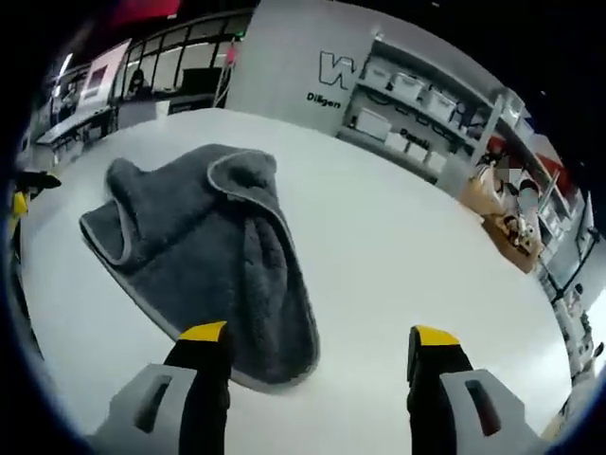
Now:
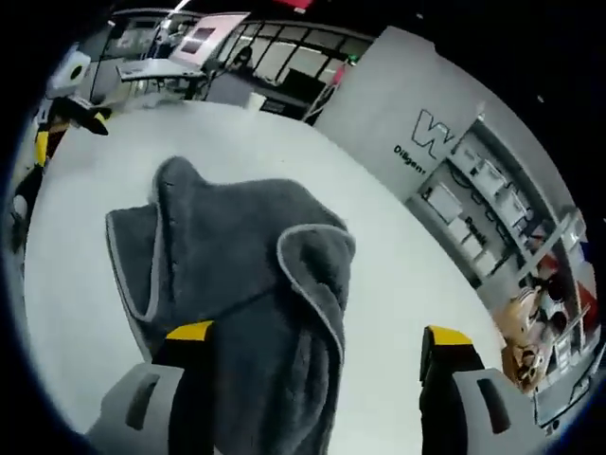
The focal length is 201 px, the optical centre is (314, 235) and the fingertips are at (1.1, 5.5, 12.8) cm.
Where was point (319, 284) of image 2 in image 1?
[249, 188]
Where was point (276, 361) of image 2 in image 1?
[233, 252]
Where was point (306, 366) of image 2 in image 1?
[256, 242]
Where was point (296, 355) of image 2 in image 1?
[246, 239]
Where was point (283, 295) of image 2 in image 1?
[224, 208]
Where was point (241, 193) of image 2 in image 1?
[173, 165]
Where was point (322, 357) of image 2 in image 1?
[270, 234]
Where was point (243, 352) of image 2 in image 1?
[204, 254]
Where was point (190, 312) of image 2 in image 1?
[156, 239]
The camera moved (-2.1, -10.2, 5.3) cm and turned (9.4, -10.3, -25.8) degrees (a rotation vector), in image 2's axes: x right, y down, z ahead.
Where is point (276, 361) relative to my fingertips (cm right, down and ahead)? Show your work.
In image 1: (233, 252)
Lens distortion: too large to triangulate
Depth ≈ 16.4 cm
Right of the camera ≈ -3.6 cm
Down from the camera ≈ 12.1 cm
Offset = (right, down, depth) - fingertips = (-3.6, 12.1, 16.4) - (1.1, 5.5, 12.8) = (-4.7, 6.6, 3.6) cm
Between the fingers? no
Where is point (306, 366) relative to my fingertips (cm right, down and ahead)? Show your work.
In image 1: (256, 242)
Lens distortion: too large to triangulate
Depth ≈ 16.1 cm
Right of the camera ≈ -0.8 cm
Down from the camera ≈ 12.3 cm
Offset = (right, down, depth) - fingertips = (-0.8, 12.3, 16.1) - (1.1, 5.5, 12.8) = (-1.9, 6.8, 3.3) cm
Between the fingers? no
